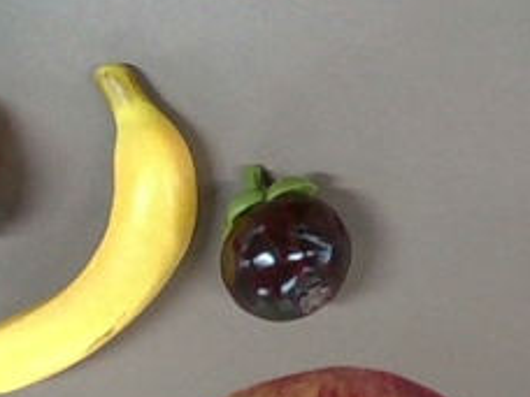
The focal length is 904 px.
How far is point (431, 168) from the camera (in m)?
0.431
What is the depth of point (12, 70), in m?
0.441
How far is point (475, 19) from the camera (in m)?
0.407
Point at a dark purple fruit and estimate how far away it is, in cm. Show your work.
Pixel: (282, 256)
Opposite edges: (266, 318), (306, 184)
Span in the image = √((306 − 266)² + (318 − 184)²) = 140 px
True span ≈ 6.4 cm
Depth = focal length × true span / span in the image = 904 × 6.4 / 140 = 41.3 cm
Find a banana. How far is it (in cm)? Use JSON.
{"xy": [98, 251], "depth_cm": 43.3}
